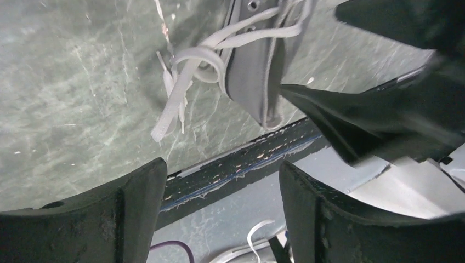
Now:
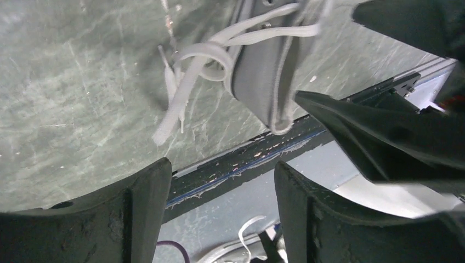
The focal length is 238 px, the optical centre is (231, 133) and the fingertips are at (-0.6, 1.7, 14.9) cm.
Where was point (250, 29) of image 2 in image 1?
[237, 32]
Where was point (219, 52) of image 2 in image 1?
[210, 55]
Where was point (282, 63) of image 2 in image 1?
[269, 63]
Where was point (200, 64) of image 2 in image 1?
[194, 67]
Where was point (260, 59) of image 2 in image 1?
[249, 60]
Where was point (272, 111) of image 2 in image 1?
[263, 109]
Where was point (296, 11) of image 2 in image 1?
[277, 14]
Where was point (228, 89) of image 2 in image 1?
[223, 90]
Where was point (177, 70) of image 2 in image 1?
[174, 73]
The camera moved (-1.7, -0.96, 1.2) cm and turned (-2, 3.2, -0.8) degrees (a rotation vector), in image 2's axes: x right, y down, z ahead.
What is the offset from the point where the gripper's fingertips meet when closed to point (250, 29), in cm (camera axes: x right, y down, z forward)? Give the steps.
Match in image 1: (237, 32)
Lens distortion: small
Corrected for the turn = (237, 32) rotated by (2, -3.2, 0.8) degrees = (225, 22)
Shift in x = 225 - 250 = -25 px
Pixels from centre = 225 - 231 = -6 px
Depth = (focal length × move right - pixels from centre × move ahead) / shift = (238 × (-1.7) - (-6) × 1.2) / (-25) = (-404.6 - (-7.2)) / (-25) = -397.4 / (-25) = 15.9 cm
Right of the camera = (x - centre x) × depth / focal length = (250 - 231) × 15.9 / 238 = 1.3 cm
Down from the camera = (y - centre y) × depth / focal length = (29 - 133) × 15.9 / 238 = -6.9 cm
From the fingertips = (right, down, depth) - fingertips = (1.3, -6.9, 15.9) - (-0.6, 1.7, 14.9) = (1.9, -8.6, 1.0) cm
Between the fingers? no
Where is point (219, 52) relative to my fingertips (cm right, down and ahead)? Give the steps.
Match in image 1: (210, 55)
Lens distortion: small
Corrected for the turn = (210, 55) rotated by (2, -3.2, 0.8) degrees = (197, 45)
Shift in x = 197 - 219 = -22 px
Pixels from centre = 197 - 231 = -34 px
Depth = (focal length × move right - pixels from centre × move ahead) / shift = (238 × (-1.7) - (-34) × 1.2) / (-22) = (-404.6 - (-40.8)) / (-22) = -363.8 / (-22) = 16.5 cm
Right of the camera = (x - centre x) × depth / focal length = (219 - 231) × 16.5 / 238 = -0.8 cm
Down from the camera = (y - centre y) × depth / focal length = (52 - 133) × 16.5 / 238 = -5.6 cm
From the fingertips = (right, down, depth) - fingertips = (-0.8, -5.6, 16.5) - (-0.6, 1.7, 14.9) = (-0.2, -7.3, 1.6) cm
Between the fingers? no
